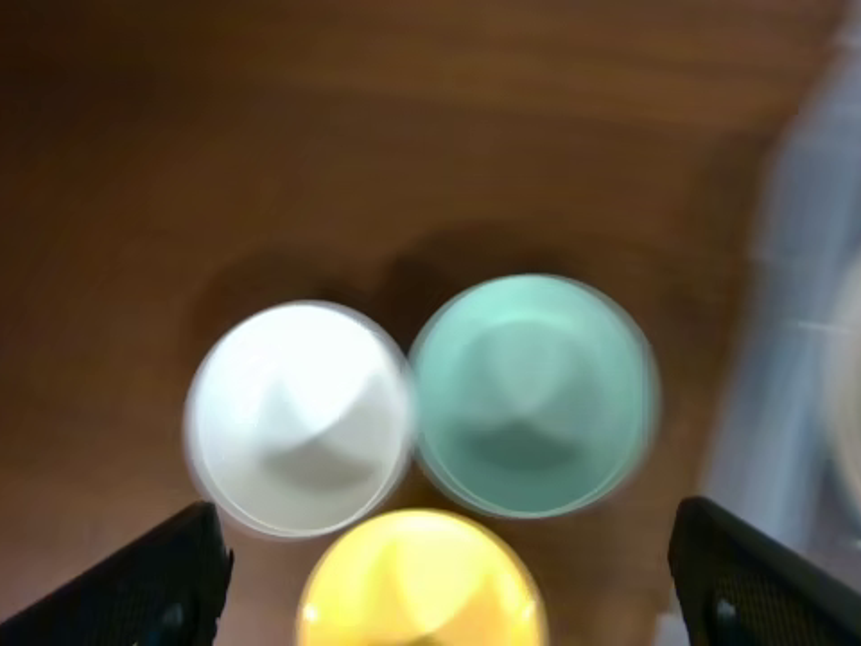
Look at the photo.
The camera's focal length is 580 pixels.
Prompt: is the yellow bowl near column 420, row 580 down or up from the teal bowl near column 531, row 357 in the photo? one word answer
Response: down

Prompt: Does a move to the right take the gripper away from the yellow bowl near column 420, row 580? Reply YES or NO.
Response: YES

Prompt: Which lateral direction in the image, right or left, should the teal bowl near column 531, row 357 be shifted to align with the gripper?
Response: left

